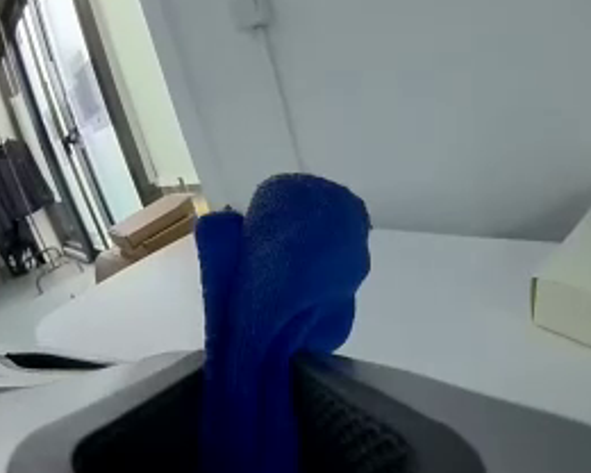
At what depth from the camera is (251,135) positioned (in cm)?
83.2

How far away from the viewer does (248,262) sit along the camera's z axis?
10.3cm

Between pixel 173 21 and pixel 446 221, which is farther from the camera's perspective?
pixel 173 21

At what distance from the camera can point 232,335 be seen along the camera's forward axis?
0.318 ft

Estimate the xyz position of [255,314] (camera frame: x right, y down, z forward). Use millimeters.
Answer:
(-11, 23, 98)

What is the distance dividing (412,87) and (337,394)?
1.966 ft

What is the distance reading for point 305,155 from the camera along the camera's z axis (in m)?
0.767

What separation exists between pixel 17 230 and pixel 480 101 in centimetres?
393.1

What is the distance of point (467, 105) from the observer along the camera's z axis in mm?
527

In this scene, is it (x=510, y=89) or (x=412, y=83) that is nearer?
(x=510, y=89)

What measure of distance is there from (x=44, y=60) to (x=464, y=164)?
2.735 metres

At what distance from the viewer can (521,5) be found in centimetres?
40.2

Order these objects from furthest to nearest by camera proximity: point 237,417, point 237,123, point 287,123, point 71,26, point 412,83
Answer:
point 71,26, point 237,123, point 287,123, point 412,83, point 237,417

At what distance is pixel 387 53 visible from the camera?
555 millimetres

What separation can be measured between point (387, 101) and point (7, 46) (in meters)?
3.435

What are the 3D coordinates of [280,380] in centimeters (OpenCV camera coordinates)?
(-0.4, 4.1, 9.7)

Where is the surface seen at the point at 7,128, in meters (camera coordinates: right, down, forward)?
(-3.046, -1.060, 2.797)

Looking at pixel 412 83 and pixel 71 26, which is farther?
pixel 71 26

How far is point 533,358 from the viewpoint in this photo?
0.302 m

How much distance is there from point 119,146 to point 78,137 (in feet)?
2.291

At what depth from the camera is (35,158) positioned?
262.5 centimetres

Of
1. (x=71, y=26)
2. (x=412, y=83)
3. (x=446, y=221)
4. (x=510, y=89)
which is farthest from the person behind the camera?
(x=71, y=26)

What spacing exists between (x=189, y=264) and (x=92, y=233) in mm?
2569
